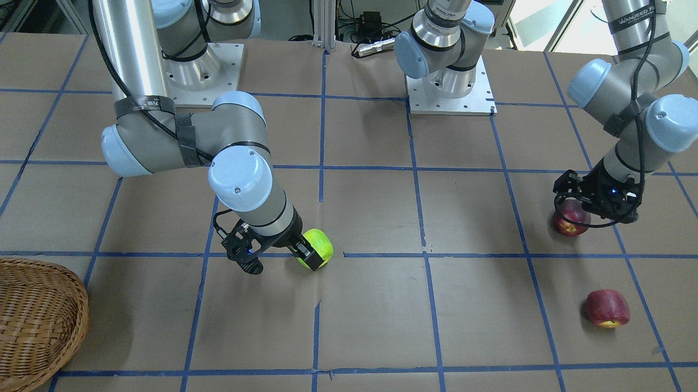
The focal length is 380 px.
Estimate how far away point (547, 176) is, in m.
0.994
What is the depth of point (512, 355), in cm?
76.6
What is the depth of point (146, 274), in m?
0.813
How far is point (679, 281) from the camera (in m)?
0.863
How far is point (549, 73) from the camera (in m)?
1.190
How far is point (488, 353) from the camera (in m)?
0.767
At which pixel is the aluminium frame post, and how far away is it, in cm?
(323, 16), 109.9 cm
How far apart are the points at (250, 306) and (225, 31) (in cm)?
66.9
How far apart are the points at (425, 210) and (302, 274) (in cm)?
33.3
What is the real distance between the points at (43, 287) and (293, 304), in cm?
50.4
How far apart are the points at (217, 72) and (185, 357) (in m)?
0.755
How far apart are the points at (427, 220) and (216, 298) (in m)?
0.504
